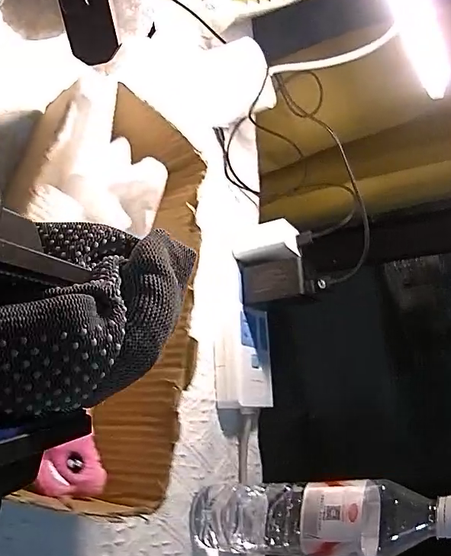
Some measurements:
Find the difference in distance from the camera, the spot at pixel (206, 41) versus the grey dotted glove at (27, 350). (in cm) 45.9 centimetres
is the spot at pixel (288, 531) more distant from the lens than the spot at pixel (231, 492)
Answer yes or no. no
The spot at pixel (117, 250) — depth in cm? 13.2 centimetres
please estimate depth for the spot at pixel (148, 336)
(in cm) 11.8 centimetres
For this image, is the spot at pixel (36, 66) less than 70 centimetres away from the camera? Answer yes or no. yes
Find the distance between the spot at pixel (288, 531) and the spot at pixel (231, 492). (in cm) 6.7 centimetres
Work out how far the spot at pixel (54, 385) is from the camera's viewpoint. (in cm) 9.5 centimetres
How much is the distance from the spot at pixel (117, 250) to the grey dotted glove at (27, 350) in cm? 4.8 centimetres
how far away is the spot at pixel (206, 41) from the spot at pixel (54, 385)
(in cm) 56.2 centimetres
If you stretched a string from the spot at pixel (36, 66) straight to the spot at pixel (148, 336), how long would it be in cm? 29.3 centimetres
